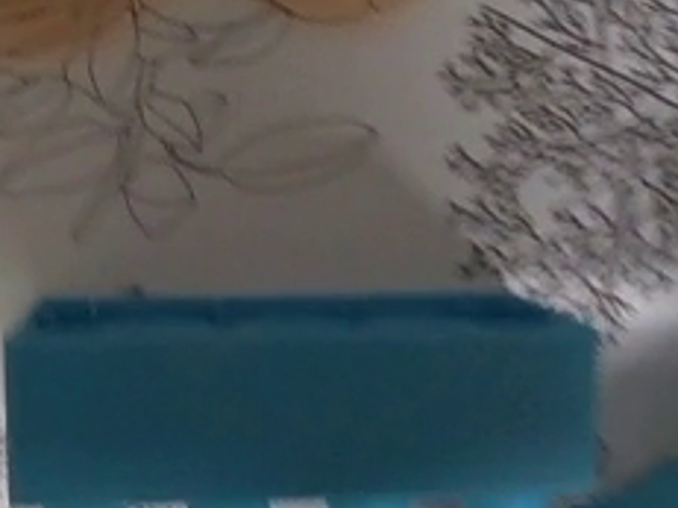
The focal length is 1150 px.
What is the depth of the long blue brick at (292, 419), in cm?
12.3
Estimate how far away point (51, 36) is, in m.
0.145
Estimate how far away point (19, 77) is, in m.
0.145
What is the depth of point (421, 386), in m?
0.122
